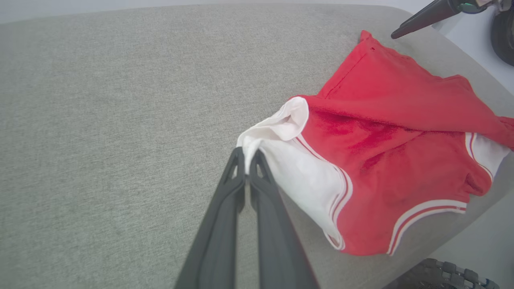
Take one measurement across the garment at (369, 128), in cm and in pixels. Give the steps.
Physical span ≈ 21.7 cm
Opposite edges: (325, 84), (452, 211)
Span in pixels = sqrt((452 - 325)^2 + (211 - 84)^2) = 180 px
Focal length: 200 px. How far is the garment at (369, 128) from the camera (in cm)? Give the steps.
Depth = focal length * physical span / span in pixels = 200 * 21.7 / 180 = 24.1 cm
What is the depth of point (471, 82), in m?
0.367
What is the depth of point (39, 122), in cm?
18.8
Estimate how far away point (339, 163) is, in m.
0.213
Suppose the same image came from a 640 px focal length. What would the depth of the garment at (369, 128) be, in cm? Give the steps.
Depth = focal length * physical span / span in pixels = 640 * 21.7 / 180 = 77.2 cm
